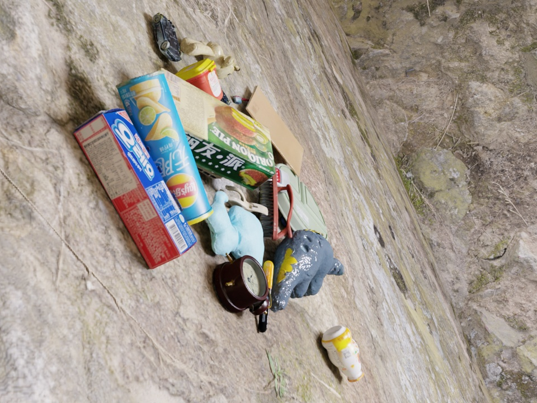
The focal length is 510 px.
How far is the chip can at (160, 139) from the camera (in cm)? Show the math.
Edge pixels: (138, 76), (191, 224)
Actual size parallel to the image plane ≈ 21.9 cm
Apparent size = sqrt((191 - 138)^2 + (224 - 76)^2) = 157 px
Depth = focal length * actual size / apparent size = 510 * 21.9 / 157 = 71.1 cm
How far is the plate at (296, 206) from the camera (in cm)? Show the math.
Edge pixels: (289, 166), (289, 237)
Actual size parallel to the image plane ≈ 16.3 cm
Apparent size = 237 - 166 = 71 px
Depth = focal length * actual size / apparent size = 510 * 16.3 / 71 = 117.1 cm
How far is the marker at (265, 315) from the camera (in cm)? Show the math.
Edge pixels: (269, 260), (262, 332)
Actual size parallel to the image plane ≈ 12.2 cm
Apparent size = sqrt((269 - 262)^2 + (332 - 260)^2) = 72 px
Depth = focal length * actual size / apparent size = 510 * 12.2 / 72 = 86.4 cm
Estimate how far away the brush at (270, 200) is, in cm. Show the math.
Edge pixels: (276, 169), (278, 240)
Actual size parallel to the image plane ≈ 13.8 cm
Apparent size = sqrt((278 - 276)^2 + (240 - 169)^2) = 71 px
Depth = focal length * actual size / apparent size = 510 * 13.8 / 71 = 99.1 cm
